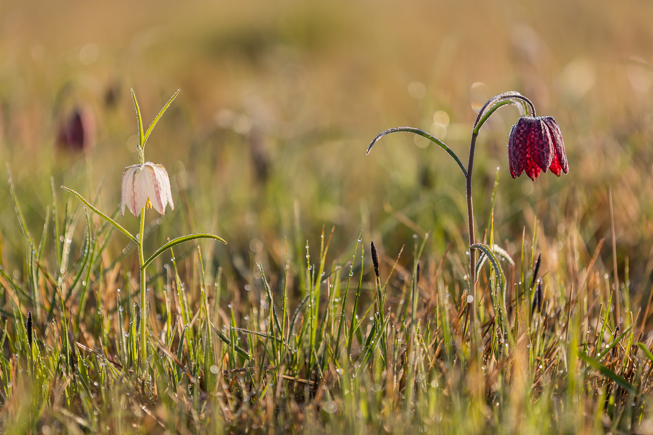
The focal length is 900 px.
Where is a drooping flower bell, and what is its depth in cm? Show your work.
Location: (536, 147)
Endpoints: (528, 116), (544, 172)
Span in the image = sqrt((544 - 528)**2 + (172 - 116)**2) = 58 px
True span ~ 3.4 cm
Distance from the camera = focal length * true span / span in the image = 900 * 3.4 / 58 = 52.8 cm
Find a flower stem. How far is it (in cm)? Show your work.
Location: (470, 225)
Endpoints: (473, 133), (474, 334)
Span in the image = sqrt((474 - 473)**2 + (334 - 133)**2) = 201 px
True span ~ 12.0 cm
Distance from the camera = focal length * true span / span in the image = 900 * 12.0 / 201 = 53.7 cm
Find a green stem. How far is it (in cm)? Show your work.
Location: (142, 293)
Endpoints: (142, 208), (143, 372)
Span in the image = sqrt((143 - 142)**2 + (372 - 208)**2) = 164 px
True span ~ 9.5 cm
Distance from the camera = focal length * true span / span in the image = 900 * 9.5 / 164 = 52.1 cm
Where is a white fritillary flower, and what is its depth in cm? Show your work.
Location: (146, 188)
Endpoints: (120, 199), (169, 179)
Span in the image = sqrt((169 - 120)**2 + (199 - 179)**2) = 53 px
True span ~ 3.0 cm
Distance from the camera = focal length * true span / span in the image = 900 * 3.0 / 53 = 50.9 cm
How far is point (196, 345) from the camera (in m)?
0.526
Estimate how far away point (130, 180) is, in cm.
50.3
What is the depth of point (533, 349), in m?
0.544
